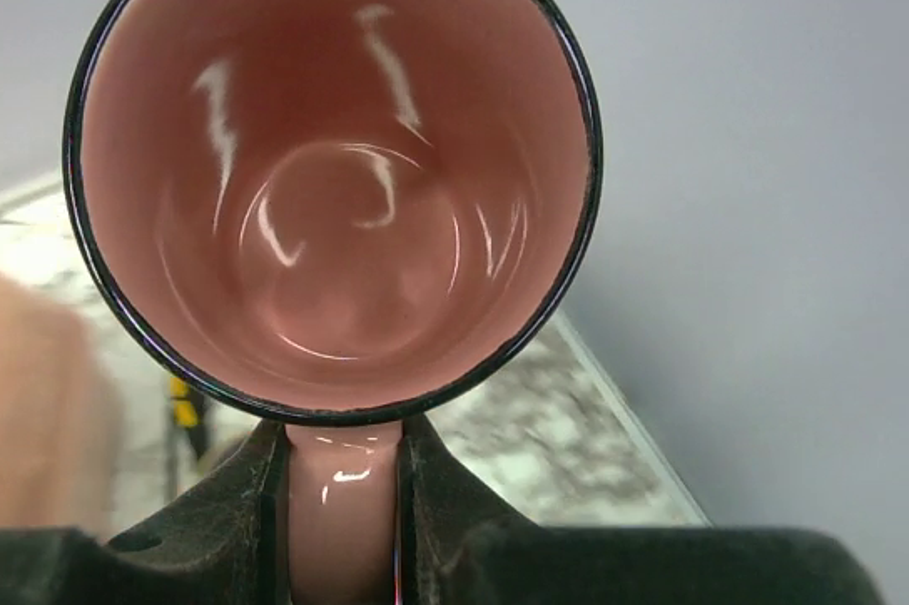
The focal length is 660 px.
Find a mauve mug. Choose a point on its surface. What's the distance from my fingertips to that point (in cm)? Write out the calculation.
Where the fingertips would meet: pixel (357, 415), depth: about 14.9 cm
Mauve mug: pixel (335, 124), depth: about 14.2 cm
Forward = object depth - fingertip depth = 14.2 - 14.9 = -0.7 cm
Right of the fingertips: about -0.5 cm
Down from the fingertips: about -6.4 cm
Straight-line distance = sqrt(forward^2 + right^2 + down^2) = sqrt((-0.7)^2 + (-0.5)^2 + (-6.4)^2) = 6.5 cm
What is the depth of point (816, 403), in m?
0.363
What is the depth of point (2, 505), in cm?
31.0
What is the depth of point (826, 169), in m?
0.300
